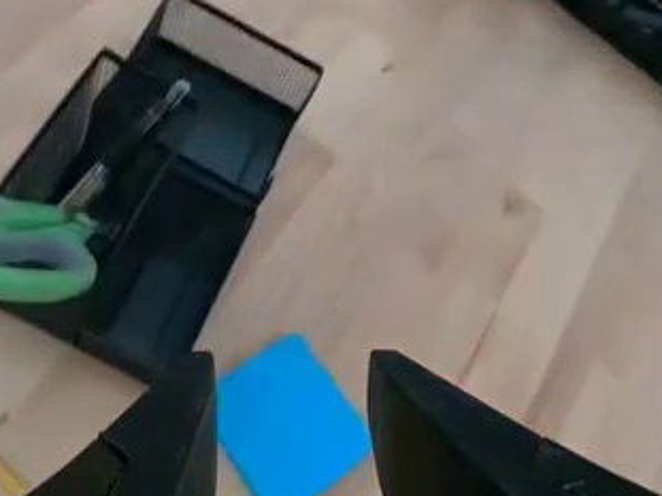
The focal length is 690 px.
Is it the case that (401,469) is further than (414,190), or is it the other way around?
(414,190)

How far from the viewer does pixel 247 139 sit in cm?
42.1

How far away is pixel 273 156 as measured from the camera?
1.392ft

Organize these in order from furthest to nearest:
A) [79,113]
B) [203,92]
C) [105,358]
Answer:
[203,92] → [105,358] → [79,113]

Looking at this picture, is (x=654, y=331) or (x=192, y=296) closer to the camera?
(x=192, y=296)

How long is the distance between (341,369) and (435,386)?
0.301 metres

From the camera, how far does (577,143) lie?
0.548 metres

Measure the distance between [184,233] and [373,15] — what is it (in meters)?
0.240

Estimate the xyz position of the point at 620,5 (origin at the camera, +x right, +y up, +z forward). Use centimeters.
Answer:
(23.3, 19.9, 60.3)

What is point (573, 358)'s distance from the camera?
46.5 cm

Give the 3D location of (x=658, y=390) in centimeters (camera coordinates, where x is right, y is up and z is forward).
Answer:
(21.2, -9.4, 48.4)

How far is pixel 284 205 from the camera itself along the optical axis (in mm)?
419

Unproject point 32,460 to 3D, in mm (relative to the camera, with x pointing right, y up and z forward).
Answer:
(-138, -99, 304)

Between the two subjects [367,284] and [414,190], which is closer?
[367,284]

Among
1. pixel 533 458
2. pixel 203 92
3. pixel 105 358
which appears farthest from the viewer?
pixel 203 92

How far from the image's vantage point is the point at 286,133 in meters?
0.433

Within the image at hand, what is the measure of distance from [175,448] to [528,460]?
0.120 feet

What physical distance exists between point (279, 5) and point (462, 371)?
10.80 inches

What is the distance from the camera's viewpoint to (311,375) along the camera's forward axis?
0.374m

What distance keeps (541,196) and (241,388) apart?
0.891 feet

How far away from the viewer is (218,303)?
375mm

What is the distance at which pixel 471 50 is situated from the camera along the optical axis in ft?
1.783

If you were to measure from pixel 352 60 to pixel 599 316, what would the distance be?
0.240m
